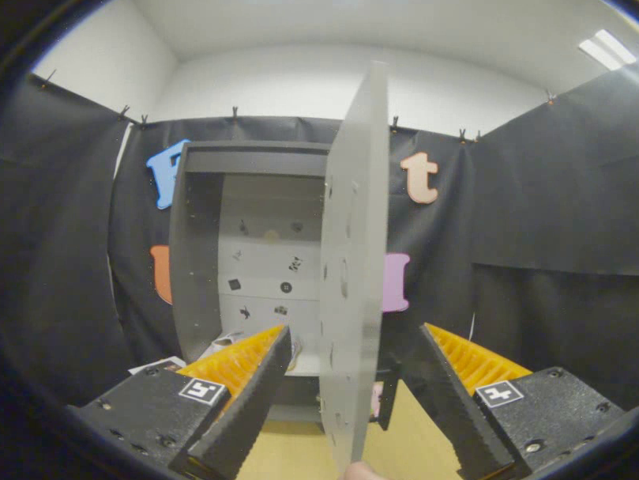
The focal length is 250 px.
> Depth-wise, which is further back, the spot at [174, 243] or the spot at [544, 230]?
spot at [544, 230]
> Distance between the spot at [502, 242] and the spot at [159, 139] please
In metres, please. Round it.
1.73
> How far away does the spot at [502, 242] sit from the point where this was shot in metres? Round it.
0.84
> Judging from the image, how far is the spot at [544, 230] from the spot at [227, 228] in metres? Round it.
1.08
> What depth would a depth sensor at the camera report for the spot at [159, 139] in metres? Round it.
1.04
